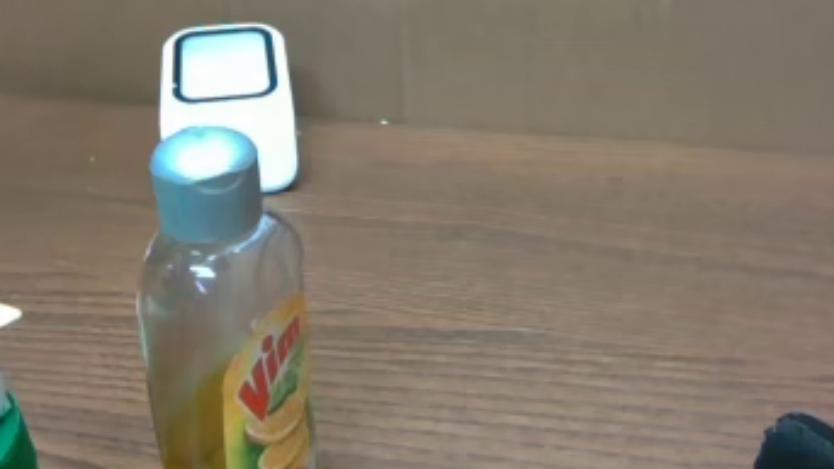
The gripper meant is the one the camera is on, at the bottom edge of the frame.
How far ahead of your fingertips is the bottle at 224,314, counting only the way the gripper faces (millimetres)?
The bottle at 224,314: 123 millimetres.
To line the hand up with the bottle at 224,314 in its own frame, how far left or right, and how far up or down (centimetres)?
You'd move 4.8 centimetres to the left and 6.8 centimetres down.
